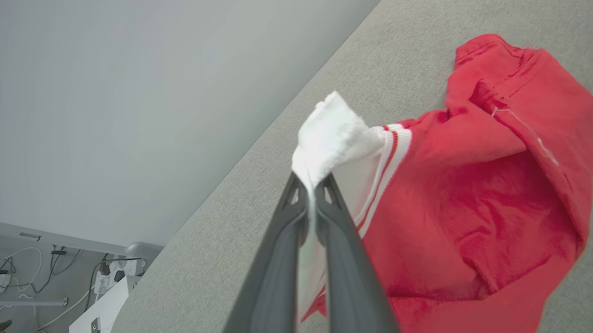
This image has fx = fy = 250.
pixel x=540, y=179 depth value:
0.205 metres
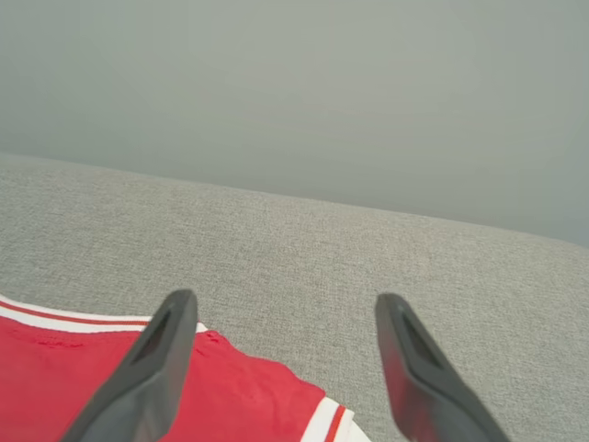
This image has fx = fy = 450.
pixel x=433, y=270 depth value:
0.324 metres
